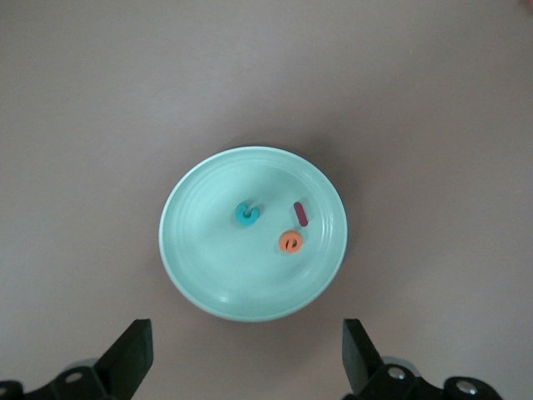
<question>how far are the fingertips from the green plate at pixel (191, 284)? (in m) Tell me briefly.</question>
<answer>About 0.207m straight-line.</answer>
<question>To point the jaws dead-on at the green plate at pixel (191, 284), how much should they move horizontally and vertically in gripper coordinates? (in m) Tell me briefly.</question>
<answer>Shift 0.075m to the left and 0.044m down.</answer>
